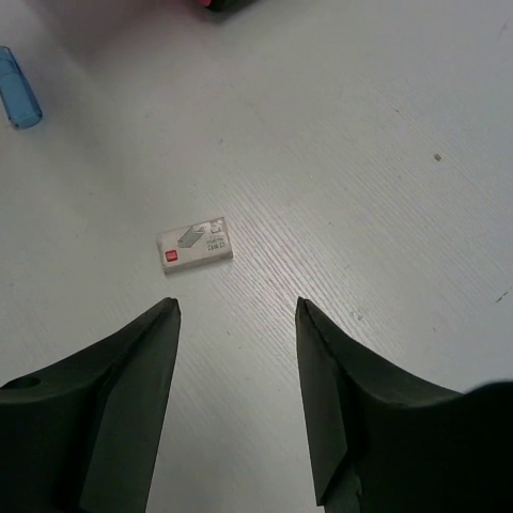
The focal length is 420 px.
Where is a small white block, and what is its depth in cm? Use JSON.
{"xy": [203, 243], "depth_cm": 32.2}
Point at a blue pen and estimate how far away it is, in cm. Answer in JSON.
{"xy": [20, 102], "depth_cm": 35.7}
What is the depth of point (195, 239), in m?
0.323
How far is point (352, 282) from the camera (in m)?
0.331
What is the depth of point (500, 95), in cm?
37.7
